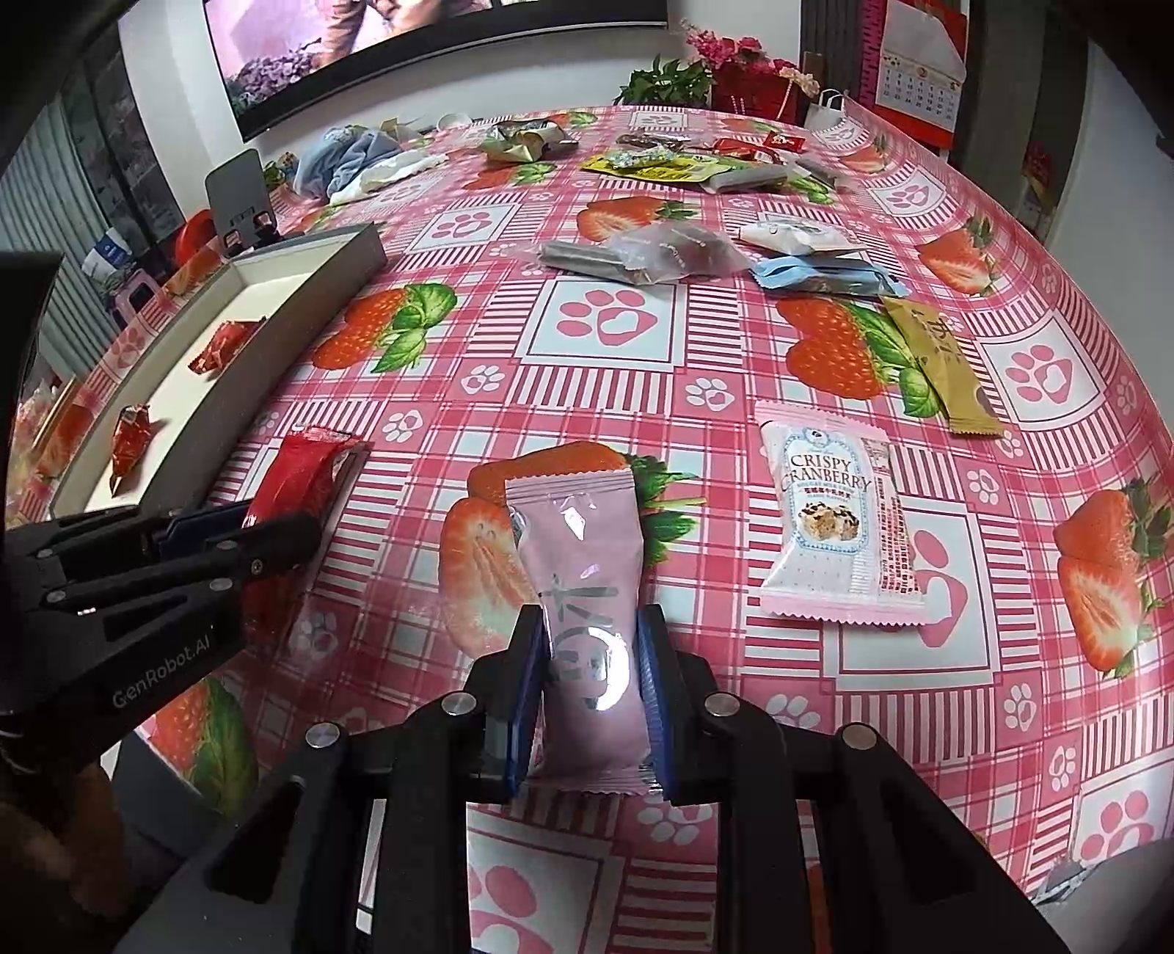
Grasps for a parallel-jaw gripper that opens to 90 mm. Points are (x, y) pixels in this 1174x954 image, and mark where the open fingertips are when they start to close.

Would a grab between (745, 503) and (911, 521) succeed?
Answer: Yes

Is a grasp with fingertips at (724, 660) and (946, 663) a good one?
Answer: No

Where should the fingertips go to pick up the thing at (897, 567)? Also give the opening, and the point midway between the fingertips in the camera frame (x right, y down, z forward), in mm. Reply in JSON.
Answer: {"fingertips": [[739, 499], [914, 520]], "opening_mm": 68, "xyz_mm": [82, 2, 137]}

